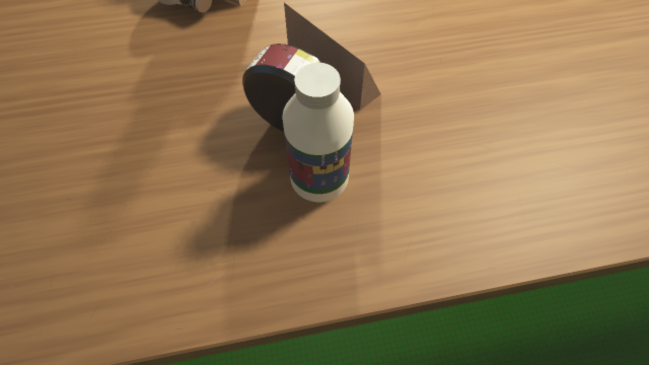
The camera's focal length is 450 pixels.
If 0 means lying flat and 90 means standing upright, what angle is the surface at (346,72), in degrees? 90 degrees
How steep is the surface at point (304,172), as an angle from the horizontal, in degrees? 90 degrees
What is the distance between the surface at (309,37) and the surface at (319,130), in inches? 6.2 in
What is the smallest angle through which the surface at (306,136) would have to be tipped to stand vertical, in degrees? 28 degrees
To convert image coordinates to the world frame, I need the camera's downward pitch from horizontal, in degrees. 61 degrees
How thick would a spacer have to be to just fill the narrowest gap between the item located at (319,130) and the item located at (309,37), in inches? 2.3 in
